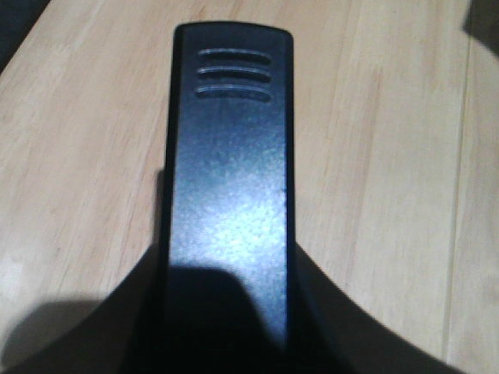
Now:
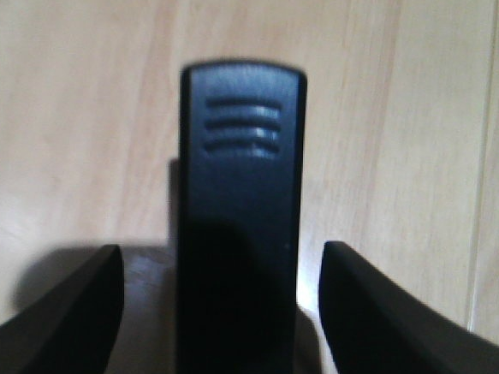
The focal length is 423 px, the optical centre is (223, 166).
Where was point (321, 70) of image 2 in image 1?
[306, 156]
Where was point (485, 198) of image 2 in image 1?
[455, 283]
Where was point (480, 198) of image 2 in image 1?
[451, 283]
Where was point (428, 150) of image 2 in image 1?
[402, 235]
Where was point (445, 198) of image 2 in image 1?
[418, 282]
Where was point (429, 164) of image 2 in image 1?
[403, 248]
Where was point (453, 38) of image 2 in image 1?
[424, 133]
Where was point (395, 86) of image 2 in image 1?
[372, 174]
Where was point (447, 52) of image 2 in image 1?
[419, 146]
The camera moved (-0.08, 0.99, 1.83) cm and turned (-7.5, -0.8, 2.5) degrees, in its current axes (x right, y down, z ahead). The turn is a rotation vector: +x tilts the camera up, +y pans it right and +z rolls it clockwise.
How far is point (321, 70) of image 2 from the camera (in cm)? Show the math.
Match in image 1: (306, 156)
Lens distortion: small
Corrected for the turn = (306, 156) rotated by (7.5, 0.8, -2.5) degrees = (311, 96)
Shift in y = 96 - 70 = 26 px
Pixels from centre = 96 - 166 = -70 px
Depth = (focal length * move down - pixels from centre * move ahead) / shift = (423 * 0.99 - (-70) * 1.83) / 26 = (418.77 - (-128.1)) / 26 = 546.87 / 26 = 21.0 cm
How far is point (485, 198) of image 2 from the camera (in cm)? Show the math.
Match in image 1: (455, 283)
Lens distortion: small
Corrected for the turn = (455, 283) rotated by (7.5, 0.8, -2.5) degrees = (460, 216)
Shift in x = 460 - 485 = -25 px
Pixels from centre = 460 - 223 = 237 px
Depth = (focal length * move right - pixels from centre * move ahead) / shift = (423 * (-0.08) - 237 * 1.83) / (-25) = (-33.84 - 433.71) / (-25) = -467.55 / (-25) = 18.7 cm
